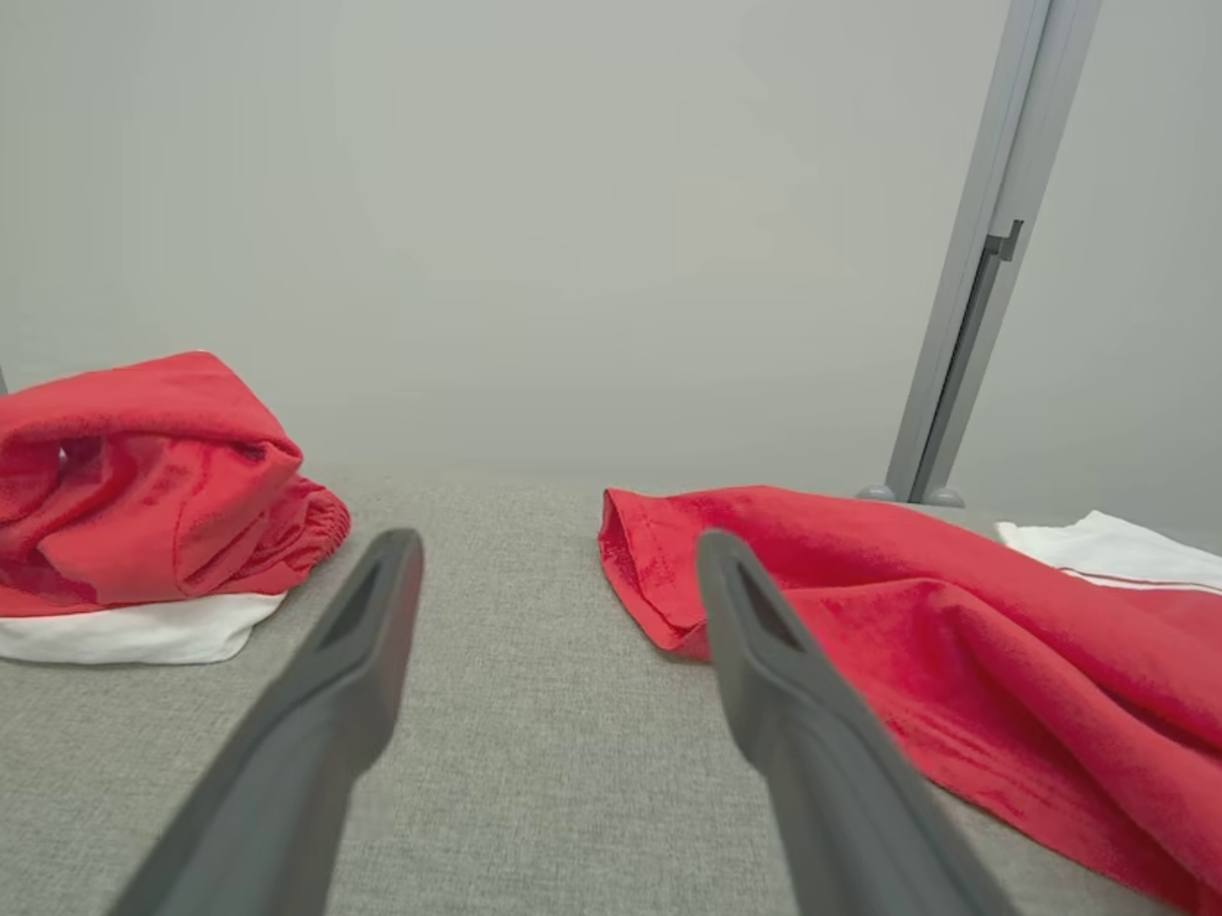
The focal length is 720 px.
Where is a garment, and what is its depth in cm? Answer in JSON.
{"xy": [129, 521], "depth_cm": 26.9}
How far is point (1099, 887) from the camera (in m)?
0.20
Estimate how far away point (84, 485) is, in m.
0.28
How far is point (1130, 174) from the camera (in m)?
0.57
